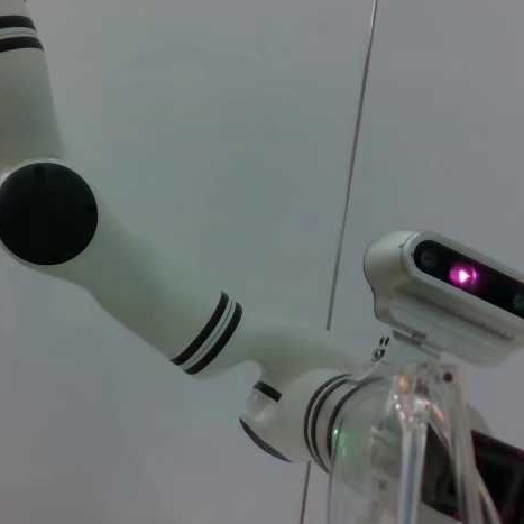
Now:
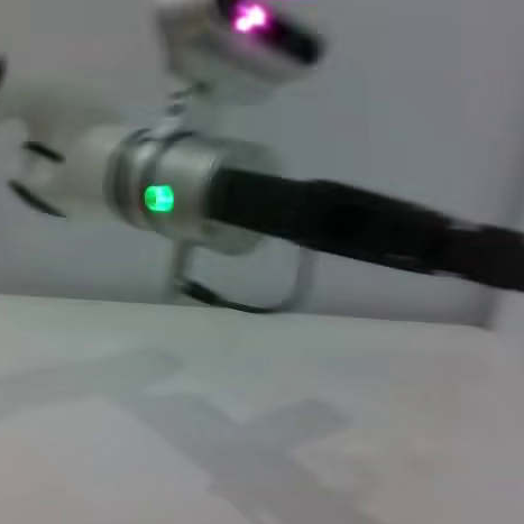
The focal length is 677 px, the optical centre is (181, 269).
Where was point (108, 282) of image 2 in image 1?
out of view
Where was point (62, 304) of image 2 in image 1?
out of view
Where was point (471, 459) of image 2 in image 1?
out of view
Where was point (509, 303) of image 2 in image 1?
out of view
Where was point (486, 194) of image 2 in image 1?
out of view
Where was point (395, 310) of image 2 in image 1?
out of view
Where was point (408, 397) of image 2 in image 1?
out of view
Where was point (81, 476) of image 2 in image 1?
out of view
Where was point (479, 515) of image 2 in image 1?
out of view
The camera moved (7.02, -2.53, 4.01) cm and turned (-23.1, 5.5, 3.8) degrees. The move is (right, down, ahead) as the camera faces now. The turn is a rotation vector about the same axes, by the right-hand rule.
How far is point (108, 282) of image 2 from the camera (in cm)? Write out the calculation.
In image 1: out of view, so can't triangulate
Depth by eye: about 76.5 cm
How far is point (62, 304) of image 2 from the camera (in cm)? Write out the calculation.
In image 1: out of view, so can't triangulate
Depth by eye: about 73.6 cm
